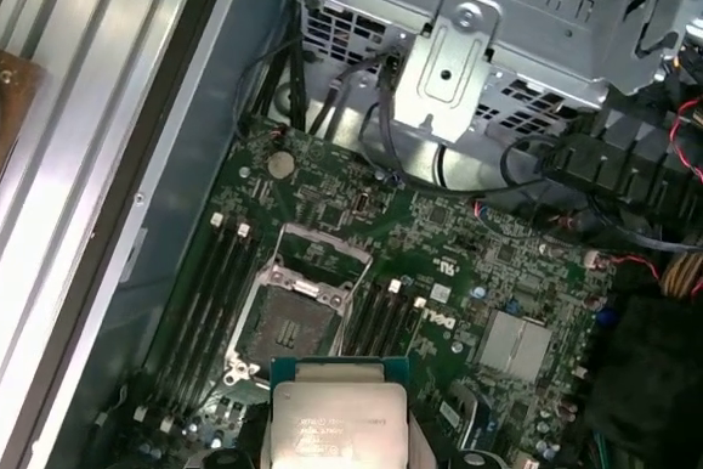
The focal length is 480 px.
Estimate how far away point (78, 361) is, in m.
0.206
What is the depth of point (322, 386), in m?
0.152
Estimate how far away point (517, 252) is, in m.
0.361
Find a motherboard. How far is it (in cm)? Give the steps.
Position in the image: (316, 256)
Edges: (180, 272), (576, 418)
Apparent size = sqrt((576 - 180)^2 + (418 - 272)^2) = 422 px
Actual size: about 30.9 cm
Distance from the camera = focal length * actual size / apparent size = 480 * 30.9 / 422 = 35.1 cm
